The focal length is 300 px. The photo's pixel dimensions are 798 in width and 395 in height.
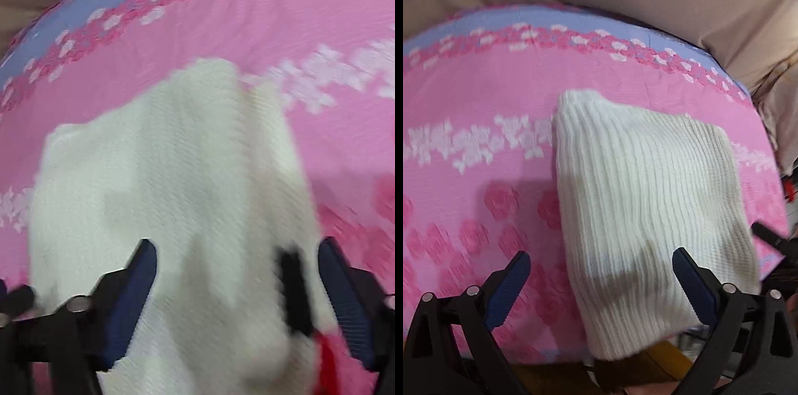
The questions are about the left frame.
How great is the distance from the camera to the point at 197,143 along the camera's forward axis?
0.170m

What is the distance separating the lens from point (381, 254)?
0.526 feet

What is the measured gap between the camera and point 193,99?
0.179 meters

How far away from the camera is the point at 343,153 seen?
0.189 m

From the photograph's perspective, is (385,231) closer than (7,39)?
Yes

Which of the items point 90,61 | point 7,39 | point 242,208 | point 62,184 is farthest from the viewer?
point 7,39

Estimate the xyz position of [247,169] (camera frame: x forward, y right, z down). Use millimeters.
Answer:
(156, 26, -15)

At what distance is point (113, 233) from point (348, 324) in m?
0.147

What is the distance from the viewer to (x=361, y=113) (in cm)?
18.9

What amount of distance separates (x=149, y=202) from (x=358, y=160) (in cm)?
14.3

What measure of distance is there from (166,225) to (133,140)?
6.8 cm

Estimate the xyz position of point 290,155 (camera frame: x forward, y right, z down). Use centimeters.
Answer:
(18.7, 6.1, -2.7)

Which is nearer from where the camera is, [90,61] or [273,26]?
[273,26]

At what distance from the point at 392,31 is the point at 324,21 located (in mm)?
67

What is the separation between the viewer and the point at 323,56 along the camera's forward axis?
0.215m

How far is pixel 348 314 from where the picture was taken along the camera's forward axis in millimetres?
79

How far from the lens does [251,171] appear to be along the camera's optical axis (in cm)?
15.9

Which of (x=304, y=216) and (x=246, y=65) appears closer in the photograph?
(x=304, y=216)

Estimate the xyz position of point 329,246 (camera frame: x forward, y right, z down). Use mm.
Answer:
(102, 48, 19)

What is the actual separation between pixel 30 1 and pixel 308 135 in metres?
0.791

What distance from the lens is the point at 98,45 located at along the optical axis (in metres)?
0.388

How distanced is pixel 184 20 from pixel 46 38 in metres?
0.398

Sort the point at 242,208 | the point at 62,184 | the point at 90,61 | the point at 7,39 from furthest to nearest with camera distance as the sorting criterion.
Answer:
1. the point at 7,39
2. the point at 90,61
3. the point at 62,184
4. the point at 242,208
